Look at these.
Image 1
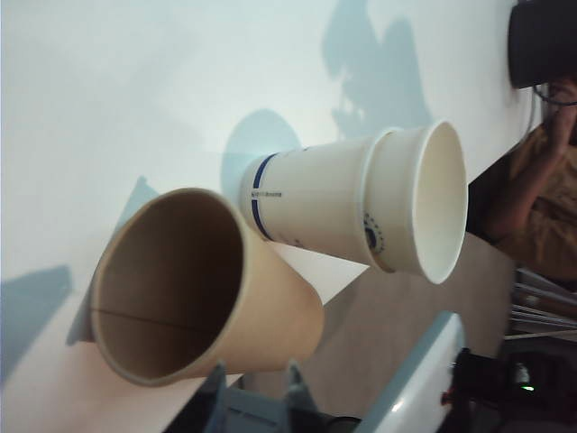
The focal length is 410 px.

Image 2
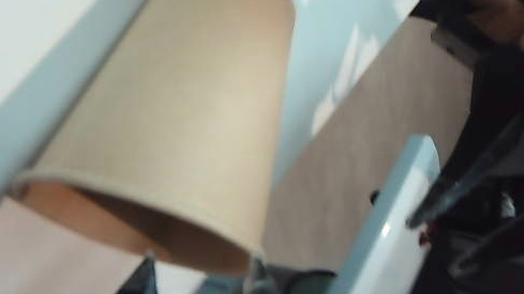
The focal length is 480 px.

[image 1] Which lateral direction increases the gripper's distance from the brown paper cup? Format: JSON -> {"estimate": "right"}
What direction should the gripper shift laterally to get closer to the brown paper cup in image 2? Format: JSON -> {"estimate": "left"}
